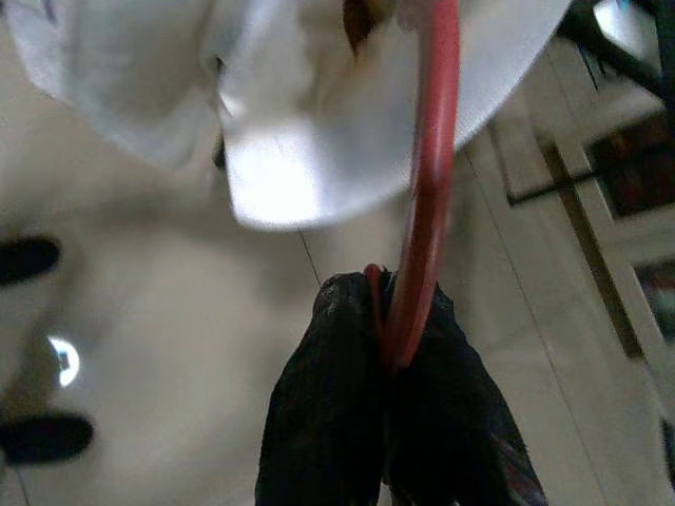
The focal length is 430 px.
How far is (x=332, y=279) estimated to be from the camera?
0.086 m

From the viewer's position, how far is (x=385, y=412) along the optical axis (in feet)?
0.203

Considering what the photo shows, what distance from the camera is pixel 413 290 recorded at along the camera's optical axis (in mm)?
61

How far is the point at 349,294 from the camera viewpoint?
76 mm

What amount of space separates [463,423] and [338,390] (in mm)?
18

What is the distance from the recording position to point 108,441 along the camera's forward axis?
61.4cm

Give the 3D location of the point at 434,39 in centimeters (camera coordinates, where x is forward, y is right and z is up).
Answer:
(5.6, 1.3, 2.8)

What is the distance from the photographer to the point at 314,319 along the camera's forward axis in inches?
2.87

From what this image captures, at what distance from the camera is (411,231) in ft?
0.194

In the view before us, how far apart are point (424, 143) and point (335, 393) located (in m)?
0.036

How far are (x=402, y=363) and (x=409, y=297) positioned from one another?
0.011 meters

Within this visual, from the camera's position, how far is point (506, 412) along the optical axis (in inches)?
2.43

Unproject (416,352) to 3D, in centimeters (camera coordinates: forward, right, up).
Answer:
(6.5, 1.2, -1.6)

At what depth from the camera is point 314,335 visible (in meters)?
0.068

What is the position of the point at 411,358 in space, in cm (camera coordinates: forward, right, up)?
(6.4, 1.1, -1.7)

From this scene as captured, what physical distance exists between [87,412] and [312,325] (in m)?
0.686
